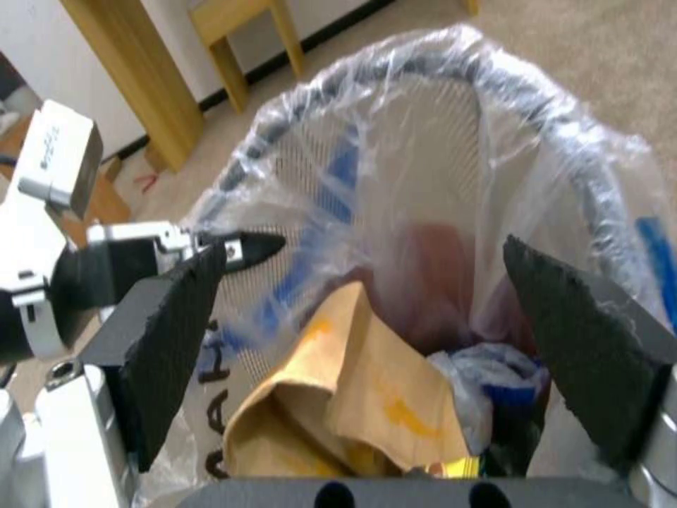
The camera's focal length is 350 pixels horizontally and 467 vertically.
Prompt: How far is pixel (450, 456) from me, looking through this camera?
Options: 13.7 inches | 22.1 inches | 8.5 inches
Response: 8.5 inches

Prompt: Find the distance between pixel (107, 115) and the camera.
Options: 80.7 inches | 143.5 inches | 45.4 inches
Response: 80.7 inches

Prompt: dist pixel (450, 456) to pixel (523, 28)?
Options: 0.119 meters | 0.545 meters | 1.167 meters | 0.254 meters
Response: 1.167 meters

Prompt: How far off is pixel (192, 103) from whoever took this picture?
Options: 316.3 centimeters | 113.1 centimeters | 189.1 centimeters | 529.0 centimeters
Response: 189.1 centimeters

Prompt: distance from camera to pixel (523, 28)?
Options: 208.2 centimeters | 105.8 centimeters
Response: 105.8 centimeters

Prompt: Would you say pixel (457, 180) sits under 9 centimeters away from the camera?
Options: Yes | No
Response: No

